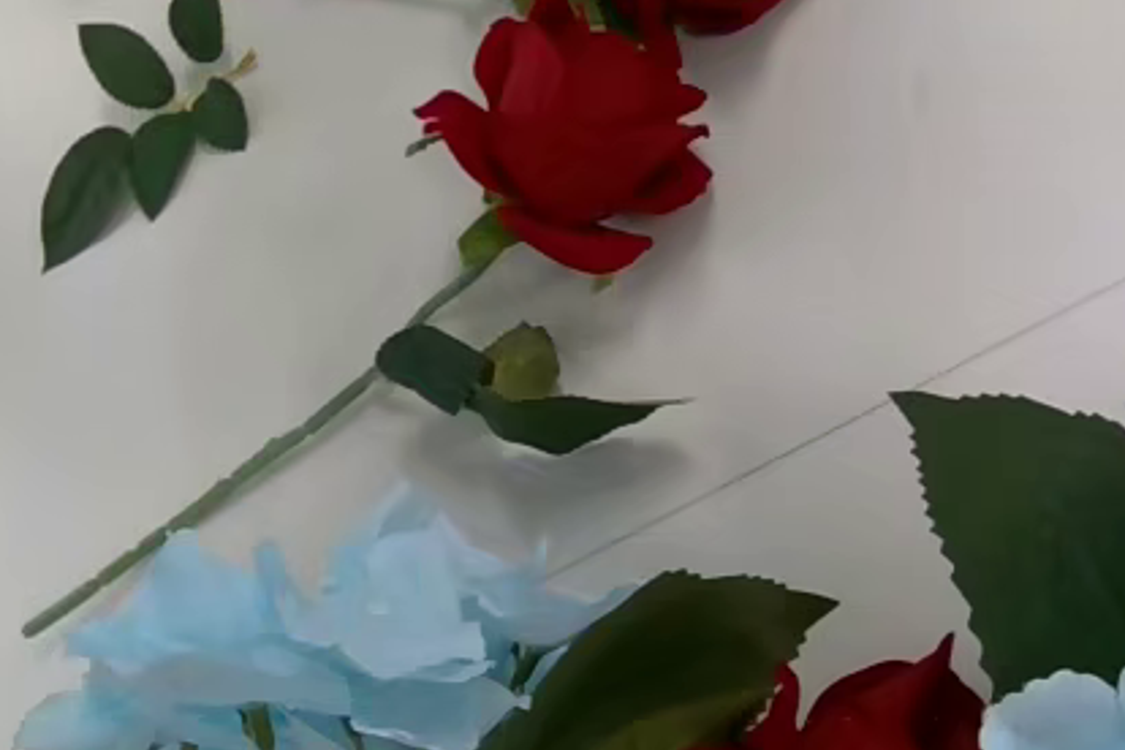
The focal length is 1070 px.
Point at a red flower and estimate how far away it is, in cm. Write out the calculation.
Pixel: (563, 129)
Edges: (485, 44), (662, 213)
Span in pixels = sqrt((662 - 485)^2 + (213 - 44)^2) = 245 px
True span ≈ 8.0 cm
Depth = focal length * true span / span in pixels = 1070 * 8.0 / 245 = 34.9 cm
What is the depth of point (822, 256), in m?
0.335
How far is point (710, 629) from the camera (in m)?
0.236
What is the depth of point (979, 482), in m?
0.191
